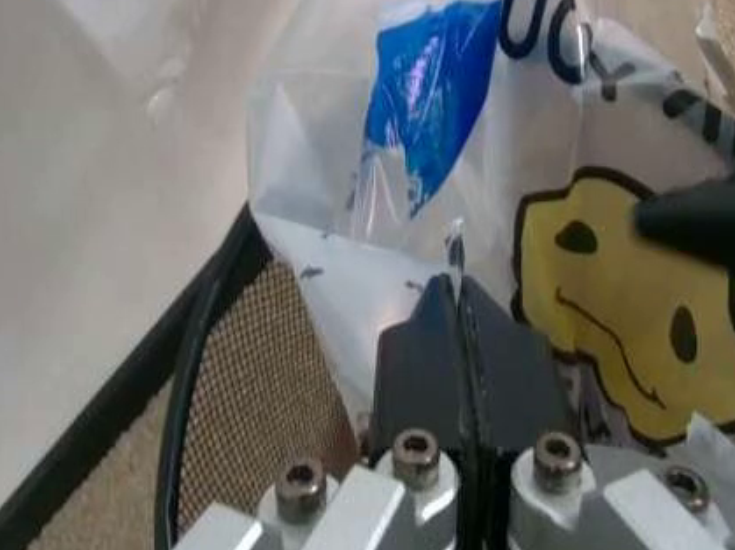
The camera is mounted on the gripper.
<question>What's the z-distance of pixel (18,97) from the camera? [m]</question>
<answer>About 0.338 m</answer>
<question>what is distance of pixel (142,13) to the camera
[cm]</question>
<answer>About 30.2 cm</answer>
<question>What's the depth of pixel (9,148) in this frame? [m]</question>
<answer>About 0.348 m</answer>
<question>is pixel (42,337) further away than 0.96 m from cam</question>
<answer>No</answer>
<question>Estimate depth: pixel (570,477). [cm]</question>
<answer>About 8.5 cm</answer>
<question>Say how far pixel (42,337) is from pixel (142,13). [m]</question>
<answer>About 0.221 m</answer>
